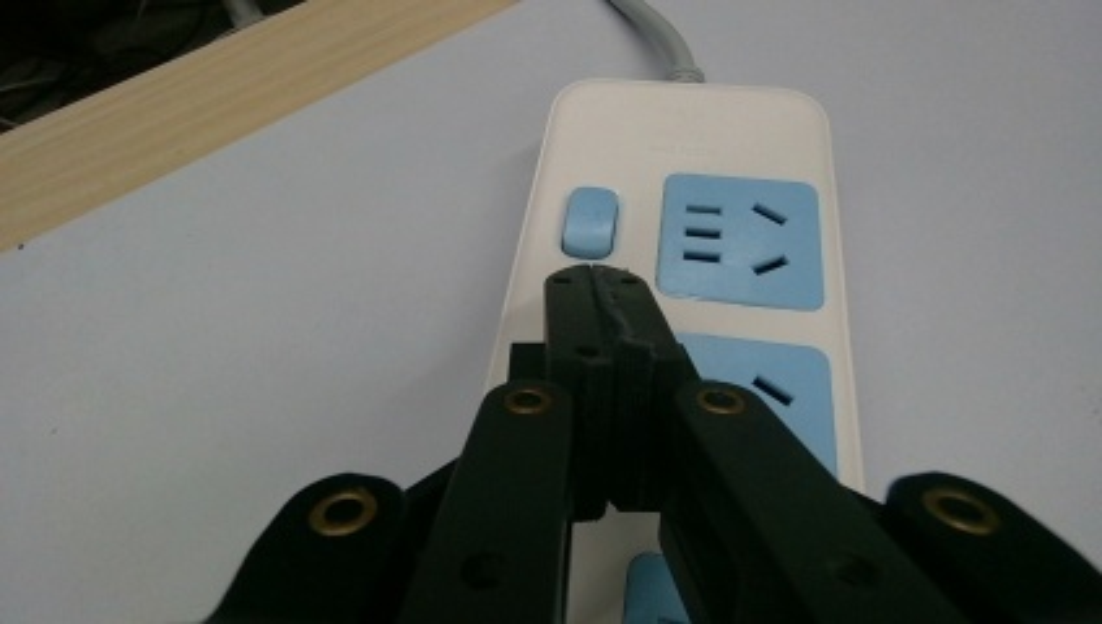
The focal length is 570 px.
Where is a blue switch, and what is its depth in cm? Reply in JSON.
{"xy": [591, 219], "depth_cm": 12.8}
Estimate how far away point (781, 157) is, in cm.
13.6
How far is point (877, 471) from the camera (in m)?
0.13
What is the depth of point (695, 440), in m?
0.07
